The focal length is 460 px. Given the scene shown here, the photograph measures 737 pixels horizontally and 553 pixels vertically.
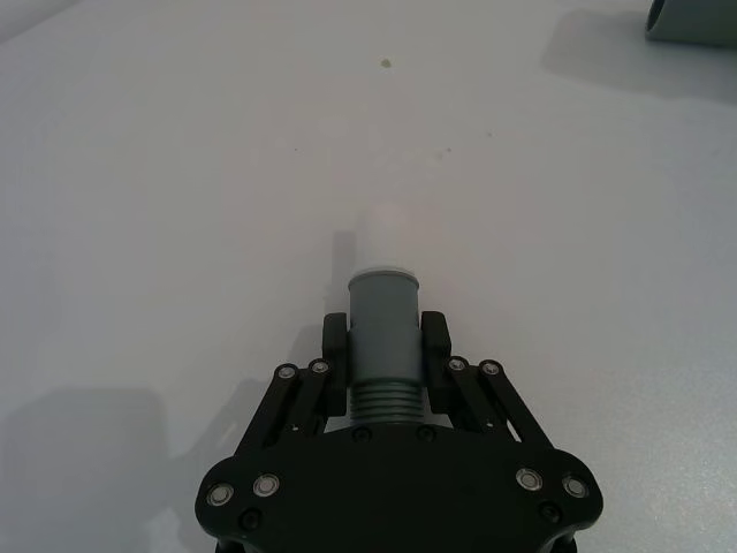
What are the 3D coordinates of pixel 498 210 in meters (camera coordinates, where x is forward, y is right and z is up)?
(0.195, 0.056, 0.029)

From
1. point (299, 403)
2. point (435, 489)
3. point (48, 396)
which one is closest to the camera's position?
point (435, 489)

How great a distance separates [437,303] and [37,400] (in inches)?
6.29

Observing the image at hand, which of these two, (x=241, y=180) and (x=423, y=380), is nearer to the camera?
(x=423, y=380)

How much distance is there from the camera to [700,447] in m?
0.15

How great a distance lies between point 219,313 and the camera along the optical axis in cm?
18.4

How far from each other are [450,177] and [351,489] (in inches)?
5.77

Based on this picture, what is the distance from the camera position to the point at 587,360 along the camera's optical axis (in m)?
0.17

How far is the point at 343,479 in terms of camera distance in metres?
0.10

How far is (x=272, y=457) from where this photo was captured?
0.10 m

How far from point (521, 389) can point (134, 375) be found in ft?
0.48

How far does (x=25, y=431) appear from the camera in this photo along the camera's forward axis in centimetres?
16.8

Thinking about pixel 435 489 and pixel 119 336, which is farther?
pixel 119 336

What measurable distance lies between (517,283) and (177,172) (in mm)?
168

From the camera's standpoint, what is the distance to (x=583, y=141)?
8.21 inches

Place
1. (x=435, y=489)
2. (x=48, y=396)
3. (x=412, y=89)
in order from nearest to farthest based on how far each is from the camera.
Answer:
(x=435, y=489)
(x=48, y=396)
(x=412, y=89)

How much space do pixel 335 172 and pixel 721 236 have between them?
16.4 centimetres

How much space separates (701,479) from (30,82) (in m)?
0.38

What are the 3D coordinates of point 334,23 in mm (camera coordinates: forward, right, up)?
(263, -19, 149)

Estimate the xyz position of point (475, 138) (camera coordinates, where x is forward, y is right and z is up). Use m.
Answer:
(0.212, 0.051, 0.065)

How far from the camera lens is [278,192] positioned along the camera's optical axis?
208 millimetres

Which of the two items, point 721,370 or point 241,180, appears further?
point 241,180

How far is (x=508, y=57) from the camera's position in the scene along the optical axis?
23.8cm
